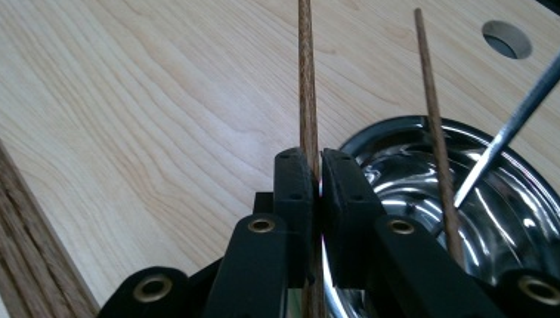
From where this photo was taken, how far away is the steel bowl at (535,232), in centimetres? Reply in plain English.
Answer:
By my estimate, the steel bowl at (535,232) is 16.4 centimetres from the camera.
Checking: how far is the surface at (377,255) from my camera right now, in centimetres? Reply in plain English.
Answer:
Relative to the camera, the surface at (377,255) sits at a depth of 6.9 centimetres.
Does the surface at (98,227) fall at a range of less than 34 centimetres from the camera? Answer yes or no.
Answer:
Yes.
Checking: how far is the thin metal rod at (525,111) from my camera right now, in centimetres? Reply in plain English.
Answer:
Looking through the camera, the thin metal rod at (525,111) is about 16.4 centimetres away.
